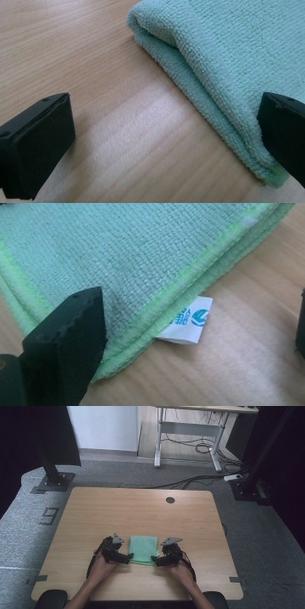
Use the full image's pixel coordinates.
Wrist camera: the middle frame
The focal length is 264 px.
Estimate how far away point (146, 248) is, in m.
0.111
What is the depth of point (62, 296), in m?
0.098
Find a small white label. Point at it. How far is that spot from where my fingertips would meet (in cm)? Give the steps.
Where the fingertips would meet: at (199, 303), depth: about 11.2 cm
Small white label: at (189, 320), depth: about 10.5 cm
Ahead = object depth - fingertip depth = 10.5 - 11.2 = -0.7 cm
Right of the fingertips: about -0.5 cm
Down from the fingertips: about 0.6 cm
Distance = sqrt(ahead^2 + right^2 + down^2) = sqrt((-0.7)^2 + (-0.5)^2 + 0.6^2) = 1.0 cm
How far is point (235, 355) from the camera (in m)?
0.102
